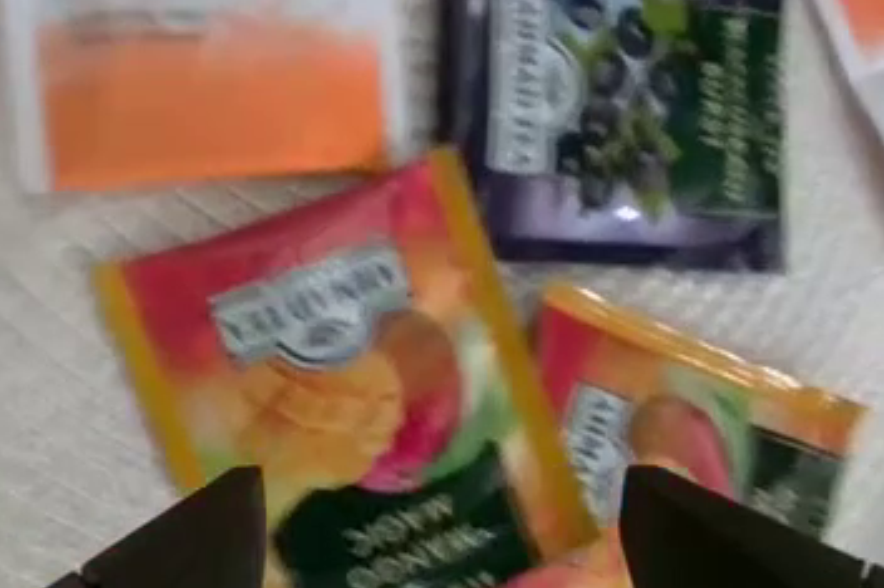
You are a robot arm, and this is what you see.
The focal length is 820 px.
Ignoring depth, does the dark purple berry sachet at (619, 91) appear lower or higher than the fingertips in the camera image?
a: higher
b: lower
a
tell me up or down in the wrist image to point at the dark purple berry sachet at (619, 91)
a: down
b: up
b
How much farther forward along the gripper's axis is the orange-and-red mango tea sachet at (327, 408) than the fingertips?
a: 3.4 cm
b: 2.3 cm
a
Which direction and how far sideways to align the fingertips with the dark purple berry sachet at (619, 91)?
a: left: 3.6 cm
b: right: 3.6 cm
b
